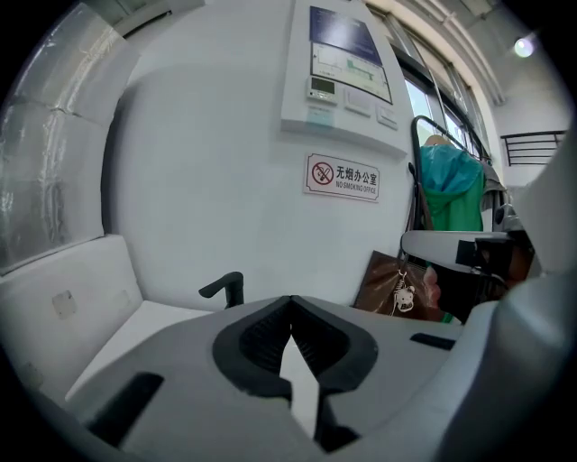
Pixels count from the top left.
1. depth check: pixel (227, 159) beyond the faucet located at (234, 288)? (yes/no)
Yes
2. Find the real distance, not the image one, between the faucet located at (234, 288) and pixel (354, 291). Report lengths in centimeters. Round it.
About 40 cm apart.
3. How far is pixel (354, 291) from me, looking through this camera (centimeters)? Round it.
That's 43 cm.
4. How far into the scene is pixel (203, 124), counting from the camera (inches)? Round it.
The camera is 11 in from pixel (203, 124).
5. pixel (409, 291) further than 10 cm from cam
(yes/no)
Yes
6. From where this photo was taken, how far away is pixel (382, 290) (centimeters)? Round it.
It's 36 cm away.
